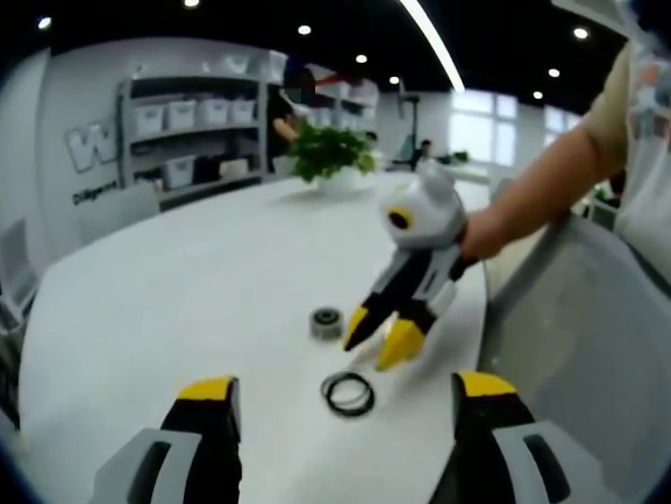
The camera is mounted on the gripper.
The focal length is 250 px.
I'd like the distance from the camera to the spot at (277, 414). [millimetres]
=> 188 millimetres.
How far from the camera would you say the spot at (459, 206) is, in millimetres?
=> 222 millimetres.
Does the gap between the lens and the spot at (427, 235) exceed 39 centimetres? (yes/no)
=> No.
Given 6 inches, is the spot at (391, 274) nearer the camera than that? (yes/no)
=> No.
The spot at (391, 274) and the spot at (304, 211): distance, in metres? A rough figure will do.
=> 0.57 metres.
